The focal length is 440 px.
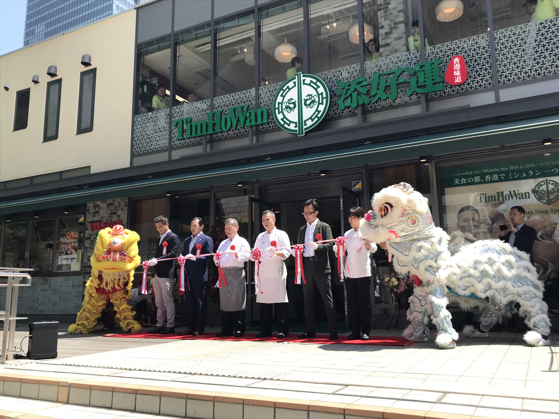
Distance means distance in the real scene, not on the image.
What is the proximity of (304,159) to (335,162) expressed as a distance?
22.2 inches

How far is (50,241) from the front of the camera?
11.3 metres

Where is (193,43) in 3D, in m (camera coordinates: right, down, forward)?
(-2.00, -3.83, 10.12)

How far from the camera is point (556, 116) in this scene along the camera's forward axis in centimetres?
565

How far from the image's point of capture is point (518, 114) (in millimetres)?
6582

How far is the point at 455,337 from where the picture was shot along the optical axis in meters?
4.85

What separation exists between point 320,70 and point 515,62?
11.0ft

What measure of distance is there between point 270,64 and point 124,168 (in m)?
4.18

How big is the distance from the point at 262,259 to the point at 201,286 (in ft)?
4.32

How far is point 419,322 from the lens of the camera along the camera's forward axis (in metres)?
5.20

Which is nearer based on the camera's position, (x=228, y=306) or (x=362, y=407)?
(x=362, y=407)

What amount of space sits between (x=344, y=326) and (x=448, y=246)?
2.86 metres

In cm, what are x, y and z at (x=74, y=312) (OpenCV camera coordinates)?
(-491, 247, 1048)

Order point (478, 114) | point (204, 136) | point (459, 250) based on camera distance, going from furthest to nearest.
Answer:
point (204, 136) > point (478, 114) > point (459, 250)

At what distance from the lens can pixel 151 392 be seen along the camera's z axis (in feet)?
11.0

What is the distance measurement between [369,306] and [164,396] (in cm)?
324

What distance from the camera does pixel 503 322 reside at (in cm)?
619

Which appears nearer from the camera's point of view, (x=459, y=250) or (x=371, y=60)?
(x=459, y=250)

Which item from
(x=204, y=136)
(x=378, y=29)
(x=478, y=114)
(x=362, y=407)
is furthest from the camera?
(x=204, y=136)

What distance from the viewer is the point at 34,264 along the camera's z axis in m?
11.6

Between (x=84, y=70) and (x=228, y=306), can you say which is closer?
(x=228, y=306)

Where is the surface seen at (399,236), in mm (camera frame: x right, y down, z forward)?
(1385, 314, 5070)

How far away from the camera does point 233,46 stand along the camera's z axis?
968cm
